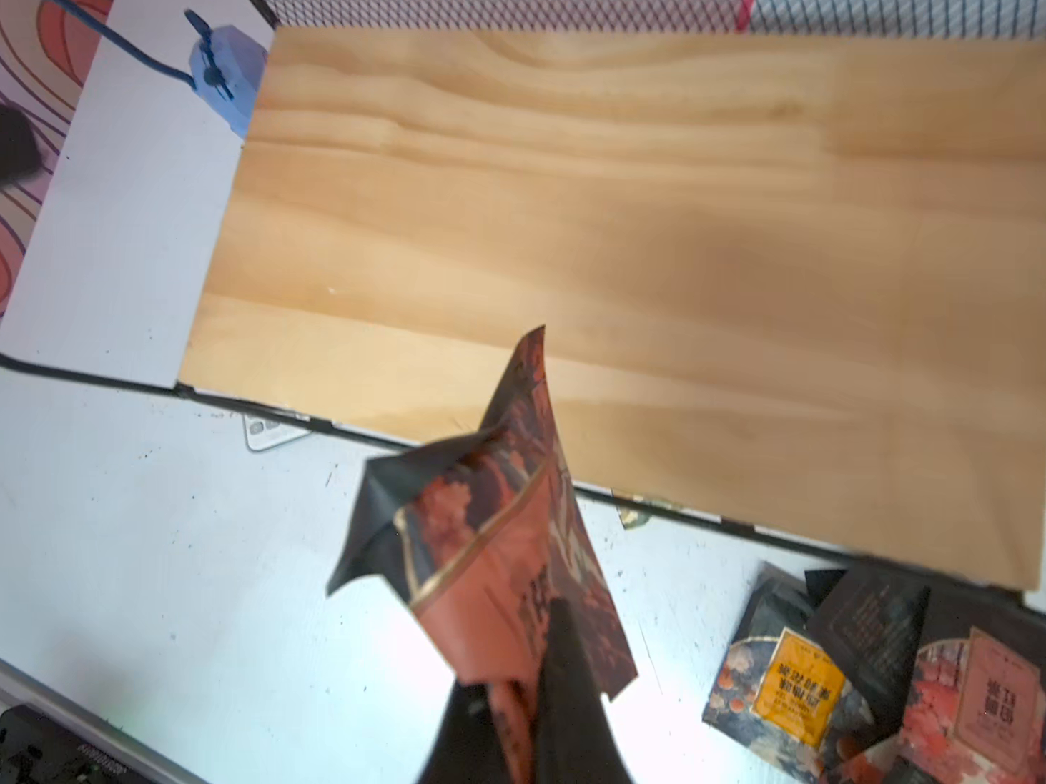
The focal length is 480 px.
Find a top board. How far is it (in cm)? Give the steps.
Location: (768, 219)
Edge pixels: (609, 487), (641, 34)
Apparent size = √((641 - 609)² + (487 - 34)²) = 454 px
Physical size ≈ 15.2 cm
Depth = focal length × physical size / apparent size = 480 × 15.2 / 454 = 16.1 cm
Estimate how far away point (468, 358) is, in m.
0.17
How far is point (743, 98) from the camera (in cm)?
16.5
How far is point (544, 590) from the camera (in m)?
0.08
